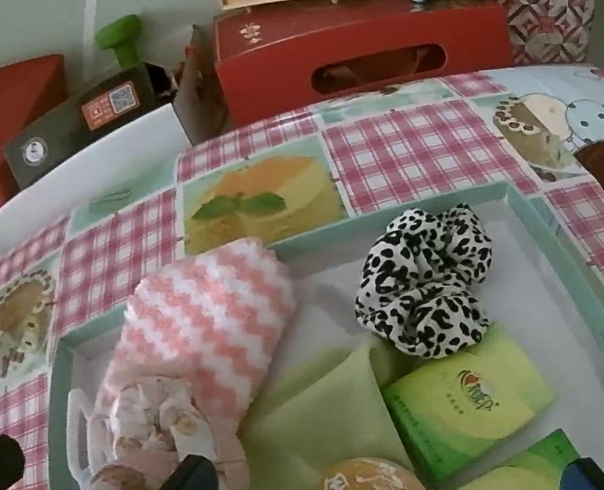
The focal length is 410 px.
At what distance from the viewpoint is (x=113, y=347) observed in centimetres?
24.0

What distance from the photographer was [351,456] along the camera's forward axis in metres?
0.144

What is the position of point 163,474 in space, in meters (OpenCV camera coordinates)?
(-0.056, 0.081, 0.131)

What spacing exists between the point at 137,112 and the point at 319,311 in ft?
0.989

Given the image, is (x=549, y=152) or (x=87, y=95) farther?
(x=87, y=95)

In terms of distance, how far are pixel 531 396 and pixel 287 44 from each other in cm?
39.2

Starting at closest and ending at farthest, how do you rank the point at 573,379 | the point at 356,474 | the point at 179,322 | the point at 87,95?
the point at 356,474, the point at 573,379, the point at 179,322, the point at 87,95

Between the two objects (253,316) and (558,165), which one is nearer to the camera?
(253,316)

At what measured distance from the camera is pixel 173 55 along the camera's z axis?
0.606 meters

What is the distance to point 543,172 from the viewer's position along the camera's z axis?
9.79 inches

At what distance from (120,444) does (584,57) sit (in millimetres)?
716

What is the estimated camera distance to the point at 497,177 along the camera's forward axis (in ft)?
0.834

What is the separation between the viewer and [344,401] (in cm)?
14.8

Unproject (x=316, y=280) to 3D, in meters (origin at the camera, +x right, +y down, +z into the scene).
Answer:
(0.008, 0.020, 0.232)

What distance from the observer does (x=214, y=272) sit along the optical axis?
211 mm

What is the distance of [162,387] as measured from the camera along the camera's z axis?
6.17 inches

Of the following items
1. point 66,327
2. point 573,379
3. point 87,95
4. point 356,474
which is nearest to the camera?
point 356,474

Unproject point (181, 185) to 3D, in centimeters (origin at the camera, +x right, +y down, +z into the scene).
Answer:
(-10.0, -5.2, 33.0)

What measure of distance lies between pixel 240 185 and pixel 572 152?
0.248 m

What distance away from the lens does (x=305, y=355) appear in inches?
8.00

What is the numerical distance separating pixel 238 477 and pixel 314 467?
3.3cm

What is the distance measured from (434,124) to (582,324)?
195 mm

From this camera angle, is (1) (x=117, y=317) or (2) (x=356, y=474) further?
(1) (x=117, y=317)
